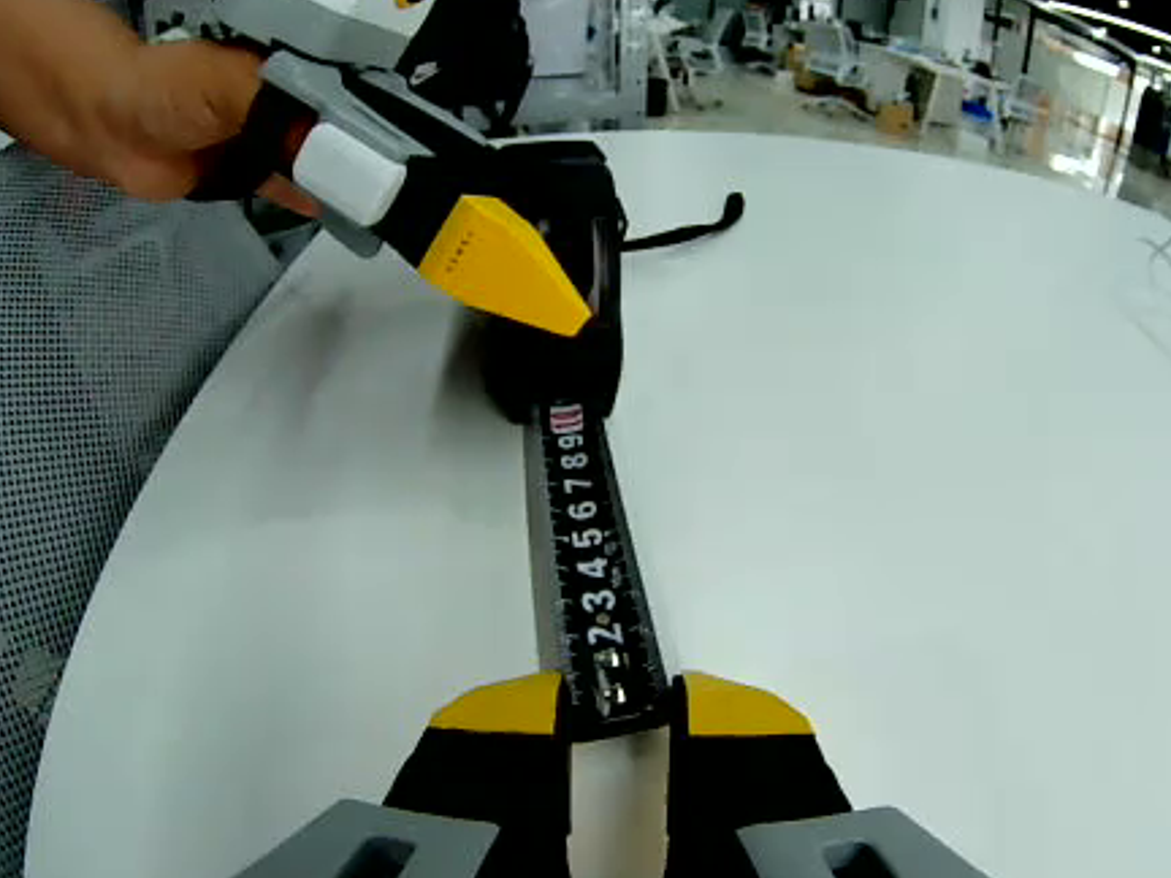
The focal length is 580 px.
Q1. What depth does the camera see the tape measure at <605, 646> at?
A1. Approximately 11.9 cm.

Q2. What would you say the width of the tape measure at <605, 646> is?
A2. The tape measure at <605, 646>: about 2.2 cm.

